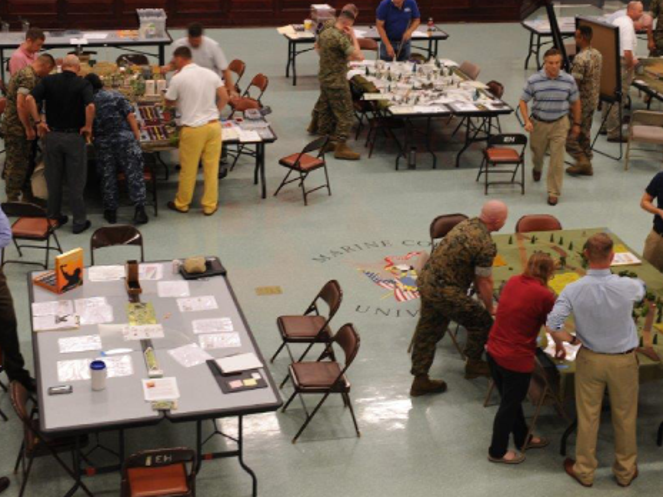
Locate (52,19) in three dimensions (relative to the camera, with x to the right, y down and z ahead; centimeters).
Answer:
(-467, -384, 1831)

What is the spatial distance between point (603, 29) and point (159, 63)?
6.18m

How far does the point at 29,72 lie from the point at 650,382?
6.43m

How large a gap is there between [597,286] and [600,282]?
0.11 ft

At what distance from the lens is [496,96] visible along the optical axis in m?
13.1

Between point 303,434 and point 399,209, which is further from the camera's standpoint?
point 399,209

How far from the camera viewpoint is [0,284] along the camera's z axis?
295 inches

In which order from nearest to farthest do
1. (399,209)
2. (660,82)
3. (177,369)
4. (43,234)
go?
1. (177,369)
2. (43,234)
3. (399,209)
4. (660,82)

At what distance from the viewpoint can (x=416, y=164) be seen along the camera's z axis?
1276 cm

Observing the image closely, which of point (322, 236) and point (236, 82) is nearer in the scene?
point (322, 236)

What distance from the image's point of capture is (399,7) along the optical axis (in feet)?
47.7

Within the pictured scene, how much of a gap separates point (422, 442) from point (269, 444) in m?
1.05

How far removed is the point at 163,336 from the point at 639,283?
10.2 ft

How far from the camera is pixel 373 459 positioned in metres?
7.29

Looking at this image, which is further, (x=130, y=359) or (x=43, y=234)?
(x=43, y=234)

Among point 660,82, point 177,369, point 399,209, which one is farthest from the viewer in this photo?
point 660,82

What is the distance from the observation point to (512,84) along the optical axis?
15950 mm

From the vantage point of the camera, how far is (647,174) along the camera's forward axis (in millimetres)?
12665

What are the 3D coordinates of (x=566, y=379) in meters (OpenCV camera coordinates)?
(1.56, 0.87, 7.18)

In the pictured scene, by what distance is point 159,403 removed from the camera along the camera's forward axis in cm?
647

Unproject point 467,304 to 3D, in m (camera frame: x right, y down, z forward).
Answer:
(0.97, 0.40, 7.68)

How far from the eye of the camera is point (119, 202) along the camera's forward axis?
11.5 meters

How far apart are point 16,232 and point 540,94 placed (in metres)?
5.43
